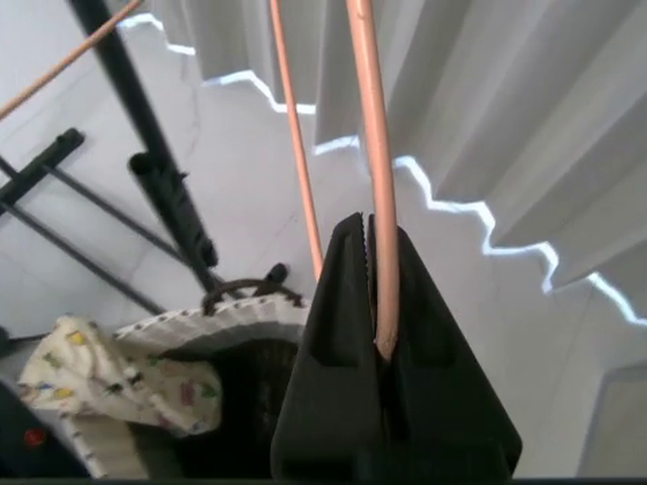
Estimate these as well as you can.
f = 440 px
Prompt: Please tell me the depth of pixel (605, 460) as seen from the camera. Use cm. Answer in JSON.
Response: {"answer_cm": 98.8}

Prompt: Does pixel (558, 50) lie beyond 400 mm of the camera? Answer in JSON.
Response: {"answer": true}

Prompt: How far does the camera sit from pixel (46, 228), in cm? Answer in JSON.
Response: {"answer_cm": 114.0}

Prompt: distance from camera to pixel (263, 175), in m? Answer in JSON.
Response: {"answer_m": 1.256}

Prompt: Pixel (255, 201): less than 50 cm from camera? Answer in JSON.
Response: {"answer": false}

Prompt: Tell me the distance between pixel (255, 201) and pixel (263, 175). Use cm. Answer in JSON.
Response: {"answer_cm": 8.5}

